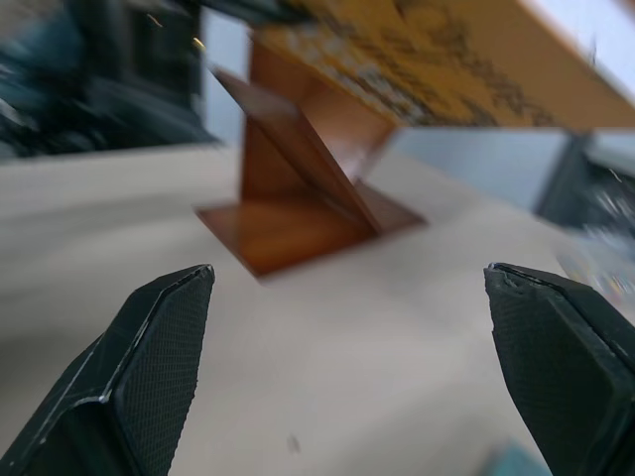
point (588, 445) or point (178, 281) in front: point (588, 445)
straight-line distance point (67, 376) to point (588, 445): 8 cm
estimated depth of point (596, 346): 6 cm
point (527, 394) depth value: 8 cm
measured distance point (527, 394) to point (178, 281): 8 cm
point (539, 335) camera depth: 8 cm
